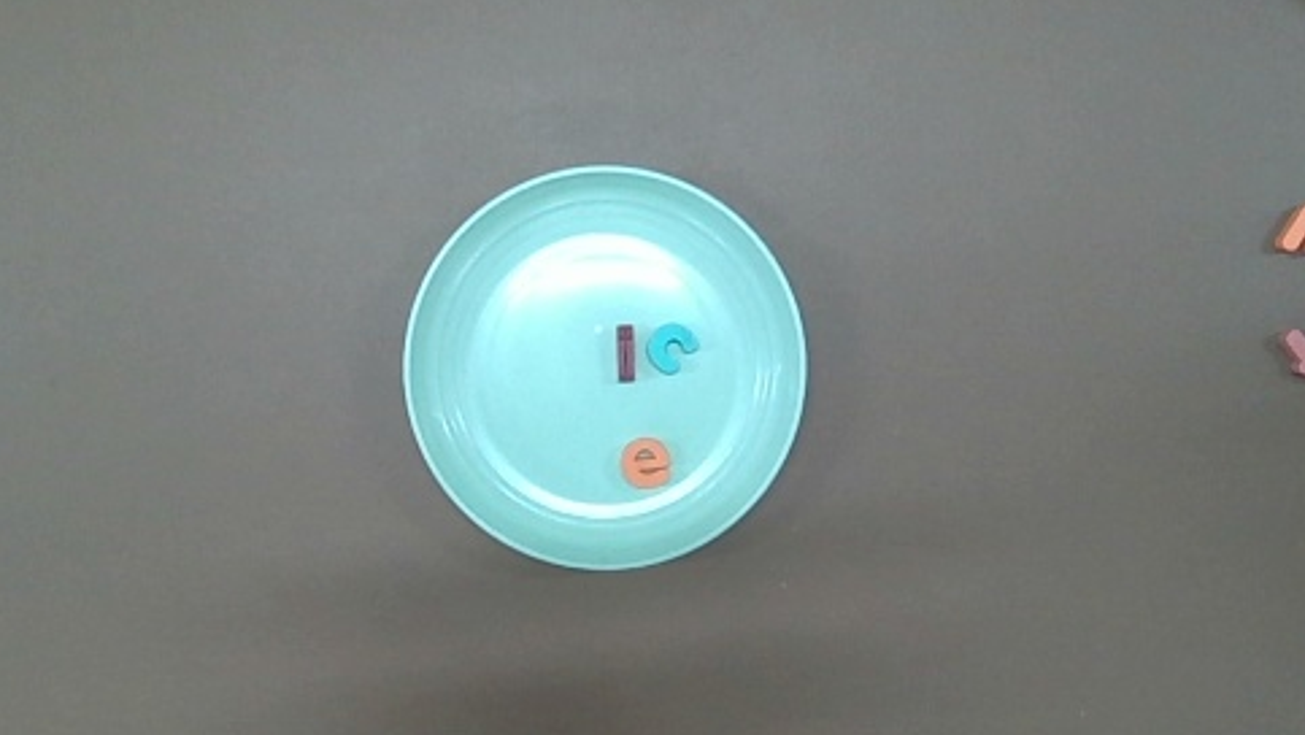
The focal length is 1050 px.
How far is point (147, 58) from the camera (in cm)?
51.9
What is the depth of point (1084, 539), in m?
0.55
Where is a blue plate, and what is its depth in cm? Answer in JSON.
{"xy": [552, 447], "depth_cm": 53.5}
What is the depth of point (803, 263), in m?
0.53
